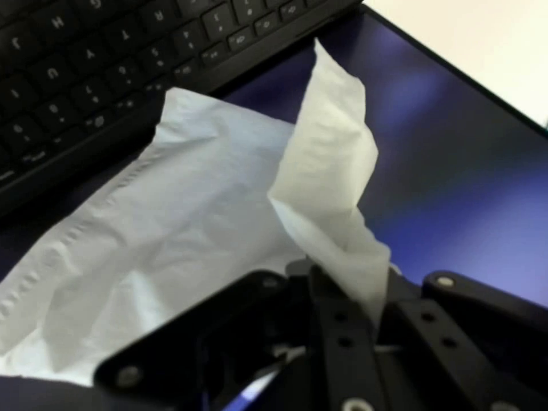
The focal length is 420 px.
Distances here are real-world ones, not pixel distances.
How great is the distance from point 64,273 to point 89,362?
0.145 feet

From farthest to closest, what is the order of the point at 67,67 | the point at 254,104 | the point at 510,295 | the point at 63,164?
the point at 254,104, the point at 63,164, the point at 67,67, the point at 510,295

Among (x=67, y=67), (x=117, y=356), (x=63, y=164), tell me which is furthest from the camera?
(x=63, y=164)

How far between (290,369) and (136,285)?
11.6 cm

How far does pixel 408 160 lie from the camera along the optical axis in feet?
0.716

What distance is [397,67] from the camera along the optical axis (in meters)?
0.248

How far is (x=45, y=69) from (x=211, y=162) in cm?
8.7

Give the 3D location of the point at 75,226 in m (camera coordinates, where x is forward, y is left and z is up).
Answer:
(0.201, 0.098, -0.011)

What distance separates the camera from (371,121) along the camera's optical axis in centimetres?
23.2

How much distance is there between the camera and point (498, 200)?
203 mm

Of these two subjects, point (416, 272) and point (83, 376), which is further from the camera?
point (416, 272)

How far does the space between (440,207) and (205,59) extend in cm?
14.5

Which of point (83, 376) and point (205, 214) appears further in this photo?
point (205, 214)

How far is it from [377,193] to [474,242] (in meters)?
0.049

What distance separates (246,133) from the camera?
8.55 inches

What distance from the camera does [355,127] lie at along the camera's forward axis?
16.0cm

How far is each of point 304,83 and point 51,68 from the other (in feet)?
0.452

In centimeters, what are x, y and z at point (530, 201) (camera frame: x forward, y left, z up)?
(20.1, -11.8, 0.2)

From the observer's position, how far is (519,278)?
0.185 meters

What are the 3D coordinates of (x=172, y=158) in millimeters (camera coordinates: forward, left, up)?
(215, 53, 25)

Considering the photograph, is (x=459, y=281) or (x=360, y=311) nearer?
(x=360, y=311)

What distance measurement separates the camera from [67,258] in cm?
19.4

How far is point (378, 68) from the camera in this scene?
250 mm
